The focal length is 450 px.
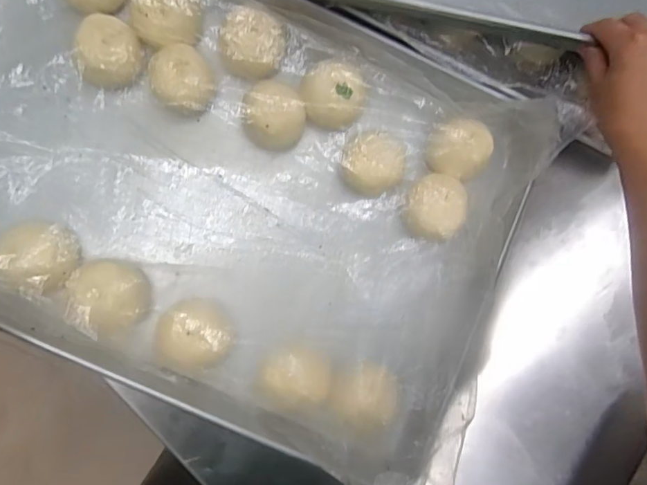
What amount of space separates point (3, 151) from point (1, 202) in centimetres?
5.1

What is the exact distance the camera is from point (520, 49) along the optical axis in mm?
498

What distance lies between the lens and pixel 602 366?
0.481 metres

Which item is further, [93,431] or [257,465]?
[93,431]

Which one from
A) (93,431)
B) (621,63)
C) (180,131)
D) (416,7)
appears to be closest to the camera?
(621,63)

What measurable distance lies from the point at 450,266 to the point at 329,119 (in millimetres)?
195

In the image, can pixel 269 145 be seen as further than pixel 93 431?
No

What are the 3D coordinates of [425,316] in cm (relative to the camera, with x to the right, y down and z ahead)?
(10.1, 7.3, 44.4)

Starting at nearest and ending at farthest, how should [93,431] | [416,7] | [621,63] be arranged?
[621,63] → [416,7] → [93,431]

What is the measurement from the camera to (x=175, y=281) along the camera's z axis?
0.446m

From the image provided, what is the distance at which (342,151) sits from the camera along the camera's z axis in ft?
1.488

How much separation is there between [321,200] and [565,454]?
1.211 feet

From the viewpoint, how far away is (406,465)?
39.7cm

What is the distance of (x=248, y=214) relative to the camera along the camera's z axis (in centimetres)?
46.8

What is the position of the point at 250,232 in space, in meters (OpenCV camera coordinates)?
(-0.076, -0.011, 0.467)

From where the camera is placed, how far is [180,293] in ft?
1.452

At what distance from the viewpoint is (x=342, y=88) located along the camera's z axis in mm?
458

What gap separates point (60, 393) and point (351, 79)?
4.009 ft

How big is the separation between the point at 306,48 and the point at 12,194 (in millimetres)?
323

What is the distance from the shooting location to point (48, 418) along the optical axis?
1227 mm

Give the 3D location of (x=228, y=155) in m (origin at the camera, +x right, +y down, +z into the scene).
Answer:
(-0.101, -0.092, 0.471)

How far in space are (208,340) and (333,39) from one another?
332mm
